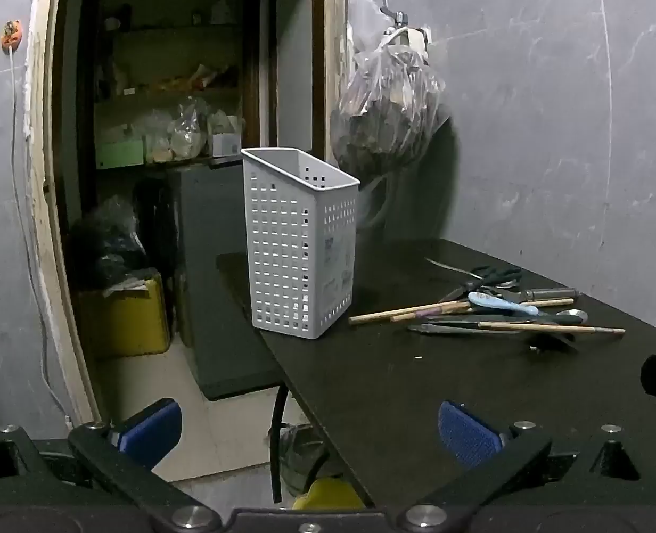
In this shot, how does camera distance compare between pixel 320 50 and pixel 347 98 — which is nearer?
pixel 347 98

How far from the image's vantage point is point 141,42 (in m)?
1.657

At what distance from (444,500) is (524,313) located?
0.399m

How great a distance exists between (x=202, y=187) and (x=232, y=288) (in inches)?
30.45

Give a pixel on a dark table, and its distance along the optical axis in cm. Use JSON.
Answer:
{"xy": [412, 381], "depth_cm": 29.9}

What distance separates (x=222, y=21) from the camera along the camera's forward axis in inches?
69.93

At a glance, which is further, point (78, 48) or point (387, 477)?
point (78, 48)

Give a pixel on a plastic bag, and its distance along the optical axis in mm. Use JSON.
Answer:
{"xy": [386, 115], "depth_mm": 652}

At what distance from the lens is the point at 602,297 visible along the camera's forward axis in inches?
19.00

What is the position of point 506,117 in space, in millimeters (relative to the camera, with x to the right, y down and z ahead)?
(313, -266, 618)

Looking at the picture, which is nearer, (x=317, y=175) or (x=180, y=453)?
(x=317, y=175)

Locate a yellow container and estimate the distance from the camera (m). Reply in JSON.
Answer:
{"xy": [125, 317], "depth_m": 1.572}

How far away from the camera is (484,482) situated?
0.214ft

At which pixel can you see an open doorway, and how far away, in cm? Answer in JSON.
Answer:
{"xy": [178, 152], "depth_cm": 190.3}

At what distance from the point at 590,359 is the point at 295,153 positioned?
375 mm

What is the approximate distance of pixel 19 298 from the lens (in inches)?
27.56

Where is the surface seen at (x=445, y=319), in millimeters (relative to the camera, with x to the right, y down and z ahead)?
(120, 53, 392)

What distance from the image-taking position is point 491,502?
0.193 ft

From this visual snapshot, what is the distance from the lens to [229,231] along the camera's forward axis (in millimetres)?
1244

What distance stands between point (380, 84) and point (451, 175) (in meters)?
0.244

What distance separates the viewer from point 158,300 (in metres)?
1.607

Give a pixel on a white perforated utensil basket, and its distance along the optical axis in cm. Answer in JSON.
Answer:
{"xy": [301, 243], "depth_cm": 33.6}
